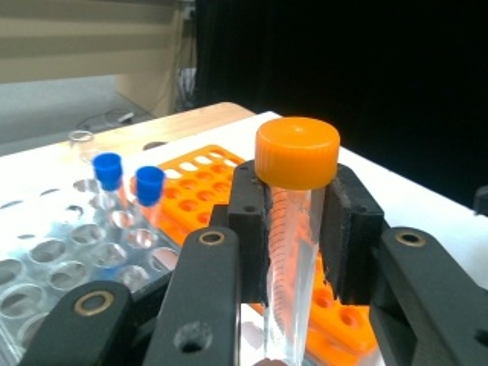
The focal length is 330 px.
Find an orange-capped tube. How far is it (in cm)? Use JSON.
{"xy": [298, 141], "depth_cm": 7.9}
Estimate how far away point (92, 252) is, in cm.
19.7
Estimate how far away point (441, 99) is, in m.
0.96
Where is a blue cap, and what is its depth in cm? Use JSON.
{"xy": [150, 176], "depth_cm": 18.2}
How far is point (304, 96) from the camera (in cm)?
128.9
